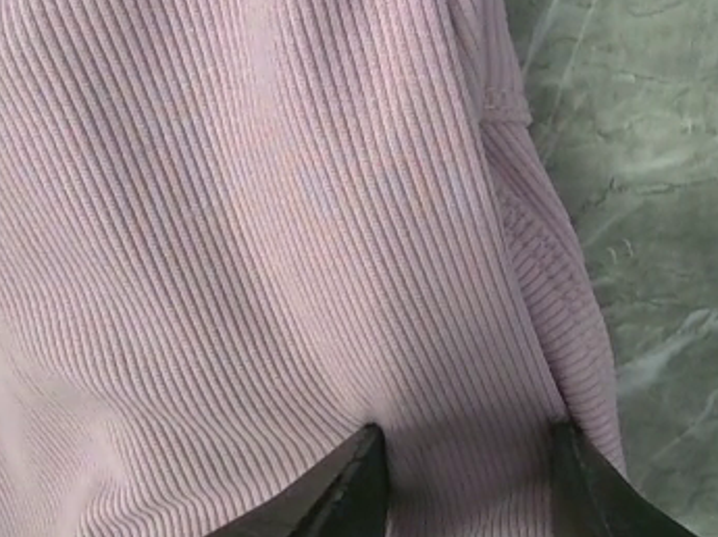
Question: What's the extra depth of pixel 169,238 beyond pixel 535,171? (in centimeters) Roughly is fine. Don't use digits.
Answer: Two centimetres

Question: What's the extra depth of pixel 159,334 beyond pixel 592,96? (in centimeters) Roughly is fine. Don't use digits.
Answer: Three centimetres

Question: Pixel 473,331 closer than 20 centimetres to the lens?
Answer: Yes

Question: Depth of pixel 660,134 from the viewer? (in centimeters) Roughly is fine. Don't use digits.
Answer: Twelve centimetres

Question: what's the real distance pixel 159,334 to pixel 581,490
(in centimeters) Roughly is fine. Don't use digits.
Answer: Eight centimetres

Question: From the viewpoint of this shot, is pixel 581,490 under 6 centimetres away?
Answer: No

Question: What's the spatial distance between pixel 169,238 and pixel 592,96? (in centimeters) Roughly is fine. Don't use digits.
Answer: Seven centimetres

